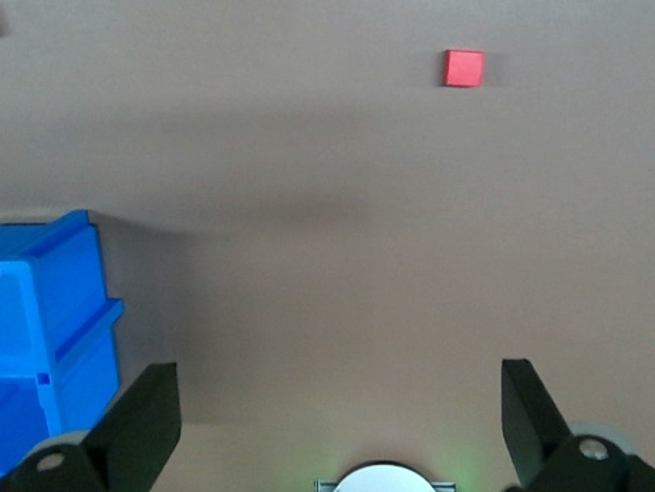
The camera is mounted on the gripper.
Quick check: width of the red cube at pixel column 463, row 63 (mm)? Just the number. 36
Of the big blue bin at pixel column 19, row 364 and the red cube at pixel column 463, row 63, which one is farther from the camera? big blue bin
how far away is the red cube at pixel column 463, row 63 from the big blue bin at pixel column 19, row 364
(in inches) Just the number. 26.2
